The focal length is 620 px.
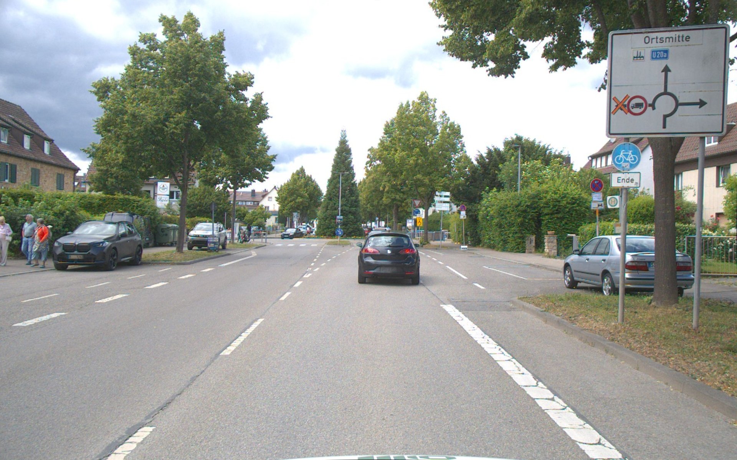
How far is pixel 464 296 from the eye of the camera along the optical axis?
46.2 feet

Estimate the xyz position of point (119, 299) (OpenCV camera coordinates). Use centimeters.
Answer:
(-535, 148, 1300)

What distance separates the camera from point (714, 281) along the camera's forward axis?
55.3 ft

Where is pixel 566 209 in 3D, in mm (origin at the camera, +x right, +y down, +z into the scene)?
(10908, -925, 35193)

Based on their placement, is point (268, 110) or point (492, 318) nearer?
point (492, 318)

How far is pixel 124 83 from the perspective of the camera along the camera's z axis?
30.7 metres

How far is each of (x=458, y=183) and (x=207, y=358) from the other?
4030 centimetres

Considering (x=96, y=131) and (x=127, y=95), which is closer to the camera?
(x=127, y=95)

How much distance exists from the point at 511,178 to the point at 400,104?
1327cm

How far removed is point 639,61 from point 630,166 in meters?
47.2

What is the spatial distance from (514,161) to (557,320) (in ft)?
103

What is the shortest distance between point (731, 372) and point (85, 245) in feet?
64.3

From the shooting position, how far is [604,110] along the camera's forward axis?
30.3ft

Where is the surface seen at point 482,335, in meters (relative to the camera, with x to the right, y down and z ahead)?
(1.56, 1.51, 8.95)

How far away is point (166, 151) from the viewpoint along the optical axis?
94.4 ft

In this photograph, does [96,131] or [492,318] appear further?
[96,131]

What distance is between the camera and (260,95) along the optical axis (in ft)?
102

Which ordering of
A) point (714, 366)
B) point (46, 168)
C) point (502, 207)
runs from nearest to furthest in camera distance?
point (714, 366)
point (502, 207)
point (46, 168)

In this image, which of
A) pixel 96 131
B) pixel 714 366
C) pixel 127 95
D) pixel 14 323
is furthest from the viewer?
pixel 96 131

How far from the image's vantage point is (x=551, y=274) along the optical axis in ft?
70.3

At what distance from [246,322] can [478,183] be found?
37897 mm

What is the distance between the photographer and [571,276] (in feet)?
54.0

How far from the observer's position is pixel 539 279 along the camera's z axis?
1898 centimetres
